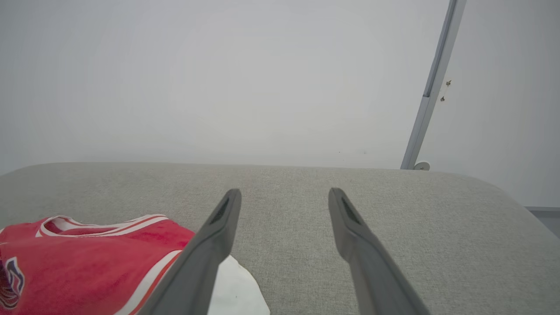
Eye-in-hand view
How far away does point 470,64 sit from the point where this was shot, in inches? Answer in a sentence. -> It's 19.7 inches away.
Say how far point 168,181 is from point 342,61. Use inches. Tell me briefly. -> 16.8 inches or so.
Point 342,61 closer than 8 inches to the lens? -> no
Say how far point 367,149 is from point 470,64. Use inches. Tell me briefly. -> roughly 12.2 inches
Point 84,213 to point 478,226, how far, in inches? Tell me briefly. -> Somewhere around 22.4 inches.
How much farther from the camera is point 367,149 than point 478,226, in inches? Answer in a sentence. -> Point 367,149 is farther by 11.2 inches.
